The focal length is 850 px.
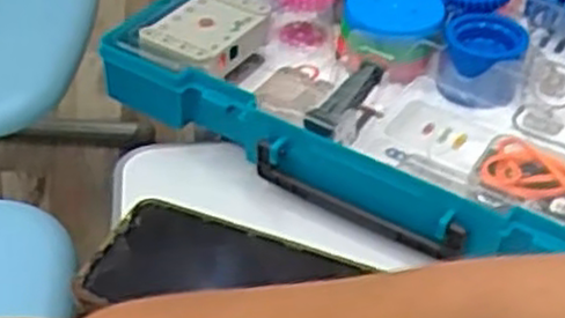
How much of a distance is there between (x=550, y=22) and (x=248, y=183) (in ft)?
0.74

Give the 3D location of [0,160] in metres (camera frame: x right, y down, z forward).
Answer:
(-0.467, 0.002, 1.400)

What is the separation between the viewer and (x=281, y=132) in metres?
0.45

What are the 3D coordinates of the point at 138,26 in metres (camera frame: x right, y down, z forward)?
(-0.087, -0.080, 0.512)

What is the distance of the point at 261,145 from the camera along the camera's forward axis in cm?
45.1

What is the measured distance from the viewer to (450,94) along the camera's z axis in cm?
50.9

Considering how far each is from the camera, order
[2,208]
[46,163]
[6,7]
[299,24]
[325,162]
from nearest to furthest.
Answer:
[325,162]
[299,24]
[2,208]
[6,7]
[46,163]

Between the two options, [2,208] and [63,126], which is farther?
[63,126]

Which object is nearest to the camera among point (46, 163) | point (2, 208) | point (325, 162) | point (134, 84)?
point (325, 162)

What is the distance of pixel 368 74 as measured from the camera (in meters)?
0.49

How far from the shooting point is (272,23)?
1.770 ft

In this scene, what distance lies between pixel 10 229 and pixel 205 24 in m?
0.43

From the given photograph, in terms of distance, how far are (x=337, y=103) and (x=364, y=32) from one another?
0.05 metres

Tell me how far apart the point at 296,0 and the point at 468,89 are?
0.395ft

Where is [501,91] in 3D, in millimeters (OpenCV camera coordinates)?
(131, -40, 515)

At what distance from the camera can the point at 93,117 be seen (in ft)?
4.87

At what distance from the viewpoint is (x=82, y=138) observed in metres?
1.41

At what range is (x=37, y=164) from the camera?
1.43m

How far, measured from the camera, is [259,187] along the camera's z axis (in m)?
0.48

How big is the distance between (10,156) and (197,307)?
1234 millimetres

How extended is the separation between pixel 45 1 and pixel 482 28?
719mm

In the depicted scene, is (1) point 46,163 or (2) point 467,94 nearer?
(2) point 467,94

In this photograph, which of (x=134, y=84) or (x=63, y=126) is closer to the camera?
(x=134, y=84)
